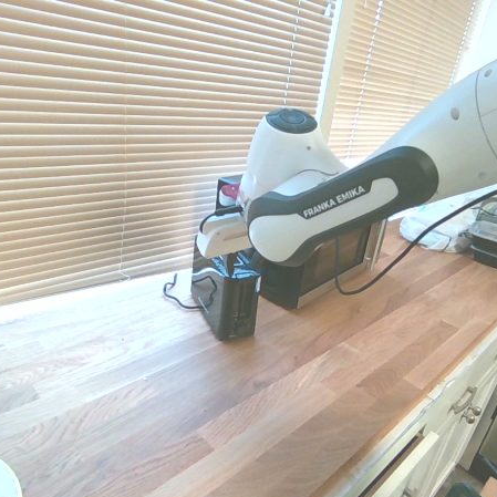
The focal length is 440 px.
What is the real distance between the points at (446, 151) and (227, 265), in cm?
45.9
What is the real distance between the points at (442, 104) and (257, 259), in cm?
48.8
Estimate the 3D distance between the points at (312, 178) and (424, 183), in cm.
18.4
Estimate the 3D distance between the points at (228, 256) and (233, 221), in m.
0.09
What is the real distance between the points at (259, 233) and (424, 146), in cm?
21.6
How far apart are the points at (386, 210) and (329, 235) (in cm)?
7.6
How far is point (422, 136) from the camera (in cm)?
41.7
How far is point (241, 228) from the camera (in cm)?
69.7
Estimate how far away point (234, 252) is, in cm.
75.8
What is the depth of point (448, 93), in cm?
41.9
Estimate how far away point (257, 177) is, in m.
0.61
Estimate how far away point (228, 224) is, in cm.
67.8
